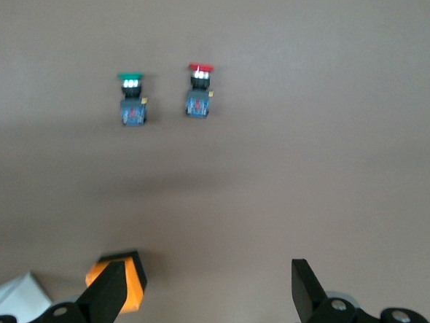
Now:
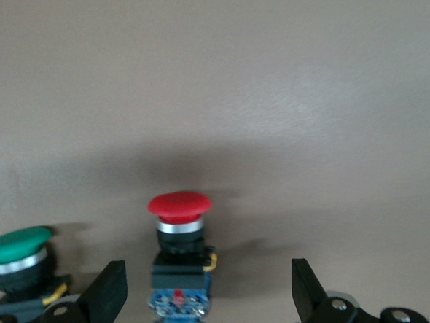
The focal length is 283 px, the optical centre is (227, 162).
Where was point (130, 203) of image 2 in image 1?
[181, 65]
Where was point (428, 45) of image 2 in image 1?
[320, 10]
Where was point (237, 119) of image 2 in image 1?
[233, 32]
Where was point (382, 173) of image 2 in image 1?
[292, 66]
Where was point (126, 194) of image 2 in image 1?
[179, 61]
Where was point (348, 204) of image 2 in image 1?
[276, 78]
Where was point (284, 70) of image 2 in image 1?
[256, 12]
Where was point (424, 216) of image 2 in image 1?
[307, 88]
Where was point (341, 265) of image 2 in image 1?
[269, 106]
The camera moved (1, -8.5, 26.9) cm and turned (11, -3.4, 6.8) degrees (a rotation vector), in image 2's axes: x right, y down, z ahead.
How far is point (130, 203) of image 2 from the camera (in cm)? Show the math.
In image 1: (181, 65)
Lens distortion: small
With the camera's turn undone = (181, 65) rotated by (-11, 3.4, -6.8) degrees = (192, 128)
Shift in y = 128 - 203 = -75 px
Pixels from centre = 128 - 162 = -34 px
Depth = (focal length * move down - pixels from centre * move ahead) / shift = (283 * (-8.5) - (-34) * 26.9) / (-75) = (-2405.5 - (-914.6)) / (-75) = -1490.9 / (-75) = 19.9 cm
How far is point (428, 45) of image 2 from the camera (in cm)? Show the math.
In image 1: (320, 10)
Lens distortion: small
With the camera's turn undone = (320, 10) rotated by (-11, 3.4, -6.8) degrees = (316, 62)
Shift in x = 316 - 428 = -112 px
Pixels from centre = 316 - 227 = 89 px
Depth = (focal length * move right - pixels from centre * move ahead) / shift = (283 * 1 - 89 * 26.9) / (-112) = (283 - 2394.1) / (-112) = -2111.1 / (-112) = 18.8 cm
